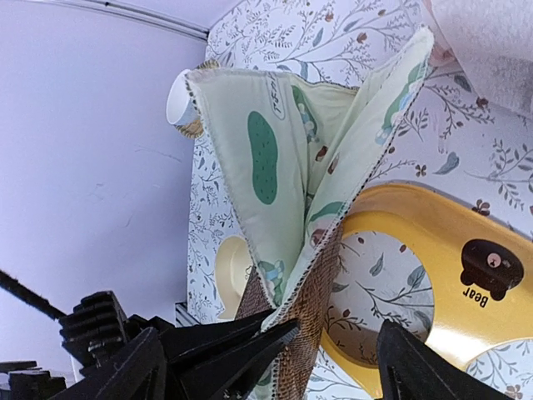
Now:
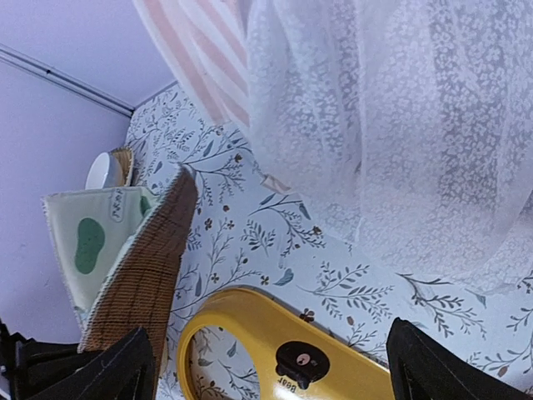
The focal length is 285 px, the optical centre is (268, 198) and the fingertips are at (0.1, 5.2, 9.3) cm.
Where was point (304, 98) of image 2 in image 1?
out of view
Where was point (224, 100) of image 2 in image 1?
out of view
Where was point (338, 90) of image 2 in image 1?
out of view
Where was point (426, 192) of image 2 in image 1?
out of view
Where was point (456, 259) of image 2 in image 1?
out of view
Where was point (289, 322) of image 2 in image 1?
[463, 217]
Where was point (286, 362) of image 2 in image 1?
[474, 266]
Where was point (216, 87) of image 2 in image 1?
out of view
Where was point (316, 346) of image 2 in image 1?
[500, 244]
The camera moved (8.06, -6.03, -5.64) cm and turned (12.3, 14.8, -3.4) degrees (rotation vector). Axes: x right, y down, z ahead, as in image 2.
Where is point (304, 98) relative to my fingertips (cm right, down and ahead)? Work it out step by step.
Same point in image 1: out of view, so can't triangulate
Depth by eye ≈ 15.2 cm
Right of the camera ≈ 2.0 cm
Down from the camera ≈ -5.6 cm
Offset = (right, down, depth) - fingertips = (2.0, -5.6, 15.2) - (0.1, 5.2, 9.3) = (1.9, -10.8, 5.9) cm
Between the fingers? no
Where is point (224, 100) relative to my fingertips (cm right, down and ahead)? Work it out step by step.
Same point in image 1: out of view, so can't triangulate
Depth by eye ≈ 19.1 cm
Right of the camera ≈ -3.1 cm
Down from the camera ≈ -6.9 cm
Offset = (right, down, depth) - fingertips = (-3.1, -6.9, 19.1) - (0.1, 5.2, 9.3) = (-3.2, -12.1, 9.8) cm
Between the fingers? no
